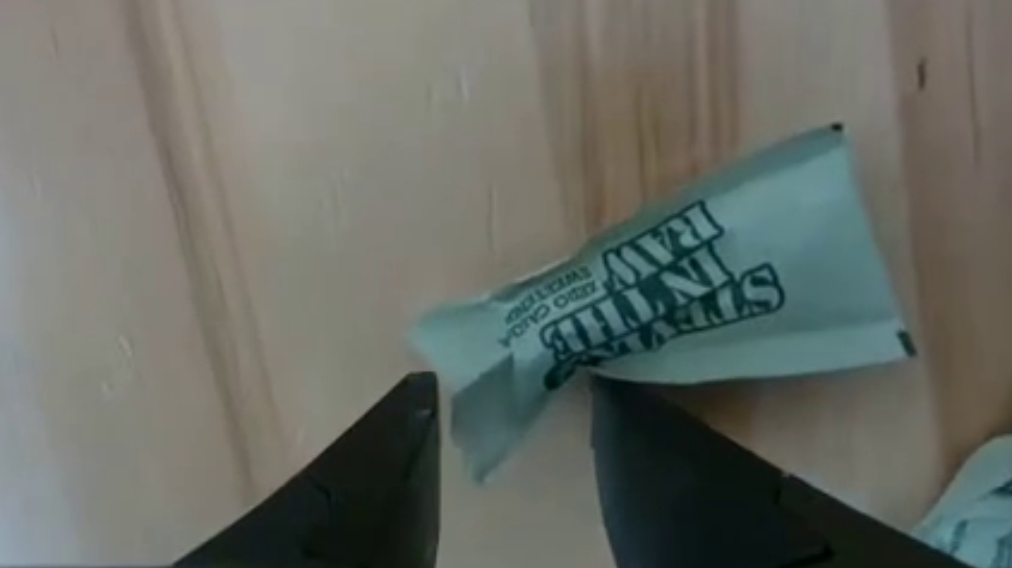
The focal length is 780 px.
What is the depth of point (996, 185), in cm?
9.7
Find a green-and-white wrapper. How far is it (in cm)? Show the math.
Position in the image: (732, 288)
Endpoints: (442, 379), (870, 240)
Span in pixels = √((870 - 442)² + (379 - 240)²) = 450 px
True span ≈ 5.8 cm
Depth = focal length × true span / span in pixels = 780 × 5.8 / 450 = 10.1 cm
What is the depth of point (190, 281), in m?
0.116
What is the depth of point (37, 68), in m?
0.114
